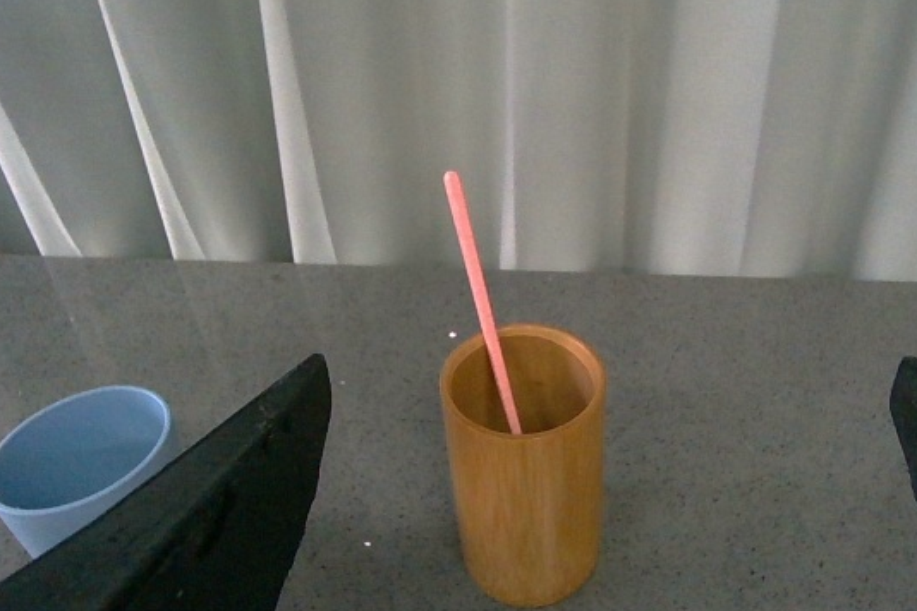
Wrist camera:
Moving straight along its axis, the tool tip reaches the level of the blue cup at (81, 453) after 0.177 meters.
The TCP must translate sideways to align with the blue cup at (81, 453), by 0.258 meters to the left.
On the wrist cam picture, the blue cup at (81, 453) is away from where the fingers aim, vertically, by 0.223 meters down.
